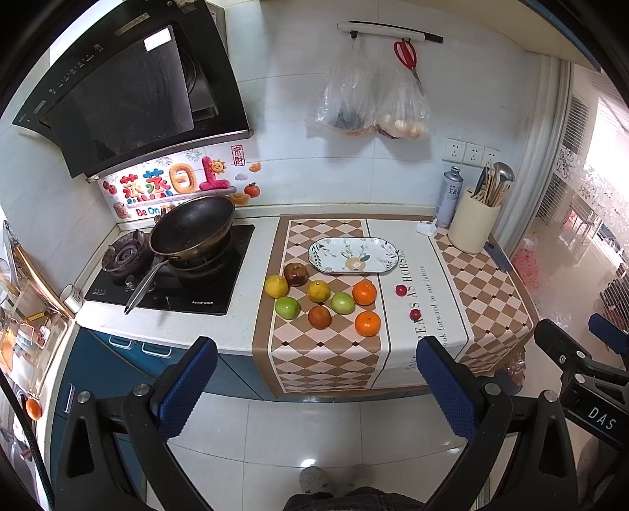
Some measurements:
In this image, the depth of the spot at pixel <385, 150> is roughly seventy-five centimetres.
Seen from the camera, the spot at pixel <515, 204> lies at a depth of seventy centimetres.
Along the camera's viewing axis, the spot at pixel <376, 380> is sixty-seven centimetres out.
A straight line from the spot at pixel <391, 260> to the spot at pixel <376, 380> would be thirty-eight centimetres long.
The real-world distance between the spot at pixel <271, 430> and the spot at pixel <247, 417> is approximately fifteen centimetres.
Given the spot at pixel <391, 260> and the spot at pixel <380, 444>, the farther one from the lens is the spot at pixel <380, 444>.
